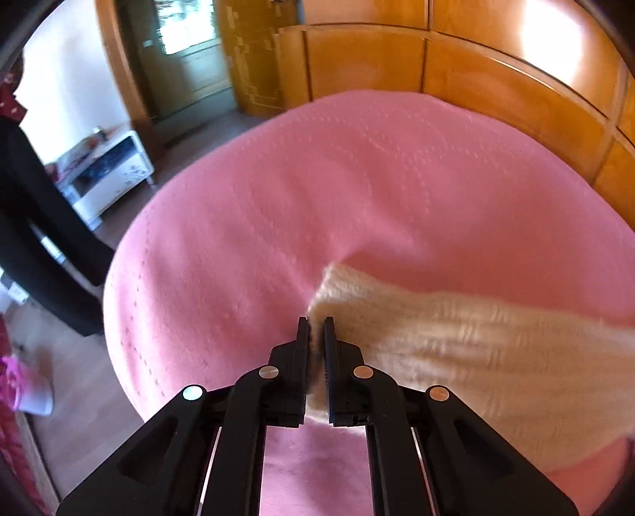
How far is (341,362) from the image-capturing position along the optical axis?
0.085 metres

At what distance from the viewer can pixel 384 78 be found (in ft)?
1.567

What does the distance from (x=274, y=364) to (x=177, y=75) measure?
10.261 ft

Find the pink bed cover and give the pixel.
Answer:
[278,206]

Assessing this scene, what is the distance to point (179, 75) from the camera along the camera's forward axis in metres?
1.800

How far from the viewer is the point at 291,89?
803mm

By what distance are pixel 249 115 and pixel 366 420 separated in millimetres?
2097

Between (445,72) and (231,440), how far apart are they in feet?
2.066

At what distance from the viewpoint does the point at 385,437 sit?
0.162ft

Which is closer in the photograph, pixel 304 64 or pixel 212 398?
pixel 212 398

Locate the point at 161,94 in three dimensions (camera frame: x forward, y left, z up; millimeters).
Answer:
(1823, 1722, 1906)

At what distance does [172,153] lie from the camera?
4.711ft

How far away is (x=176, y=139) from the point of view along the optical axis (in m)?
1.572

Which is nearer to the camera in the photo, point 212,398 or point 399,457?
point 399,457

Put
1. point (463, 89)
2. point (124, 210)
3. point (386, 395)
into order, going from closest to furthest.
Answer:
point (386, 395) → point (463, 89) → point (124, 210)

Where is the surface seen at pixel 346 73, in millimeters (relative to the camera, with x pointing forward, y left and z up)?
(550, -90, 560)

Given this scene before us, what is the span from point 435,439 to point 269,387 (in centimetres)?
5.4

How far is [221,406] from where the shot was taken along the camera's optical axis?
66 mm
